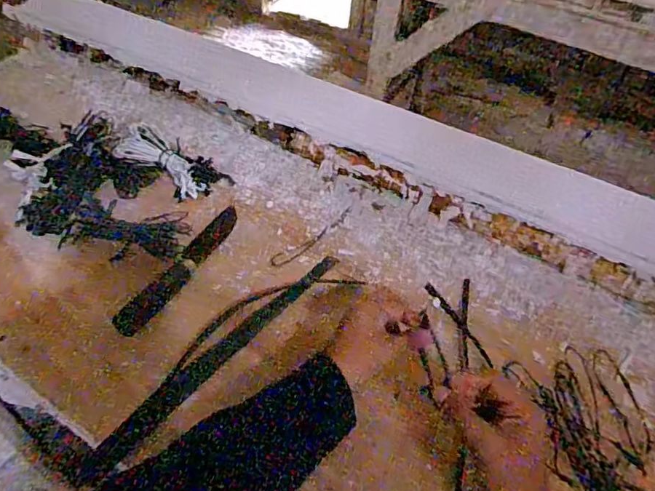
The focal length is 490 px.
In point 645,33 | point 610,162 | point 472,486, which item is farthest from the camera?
point 610,162

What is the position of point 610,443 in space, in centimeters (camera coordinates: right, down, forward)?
(26.0, 18.2, 47.4)

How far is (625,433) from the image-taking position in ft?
1.583

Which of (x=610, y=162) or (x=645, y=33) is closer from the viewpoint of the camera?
(x=645, y=33)

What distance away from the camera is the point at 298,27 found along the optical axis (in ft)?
8.440

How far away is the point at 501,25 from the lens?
1.342 metres

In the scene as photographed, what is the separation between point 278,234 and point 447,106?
3.656 ft

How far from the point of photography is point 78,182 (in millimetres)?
592

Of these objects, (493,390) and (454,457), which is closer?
(454,457)

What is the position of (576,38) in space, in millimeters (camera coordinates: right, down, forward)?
(627, -525, 1268)

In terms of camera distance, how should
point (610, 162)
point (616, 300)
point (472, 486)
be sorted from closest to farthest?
1. point (472, 486)
2. point (616, 300)
3. point (610, 162)

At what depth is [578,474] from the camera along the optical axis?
1.499 feet

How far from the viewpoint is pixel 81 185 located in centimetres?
59.3

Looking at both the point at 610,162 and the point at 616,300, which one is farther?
the point at 610,162

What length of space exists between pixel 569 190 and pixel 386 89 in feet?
3.632

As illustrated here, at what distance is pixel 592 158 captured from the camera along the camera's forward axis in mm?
1393

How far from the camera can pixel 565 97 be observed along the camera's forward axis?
53.96 inches

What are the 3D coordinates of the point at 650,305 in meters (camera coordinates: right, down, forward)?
(0.361, 0.067, 0.576)

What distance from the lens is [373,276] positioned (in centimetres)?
58.5

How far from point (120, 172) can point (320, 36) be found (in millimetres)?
2165

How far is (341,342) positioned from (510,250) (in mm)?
257

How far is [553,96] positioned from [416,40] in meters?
0.420

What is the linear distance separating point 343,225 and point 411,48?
1.062m
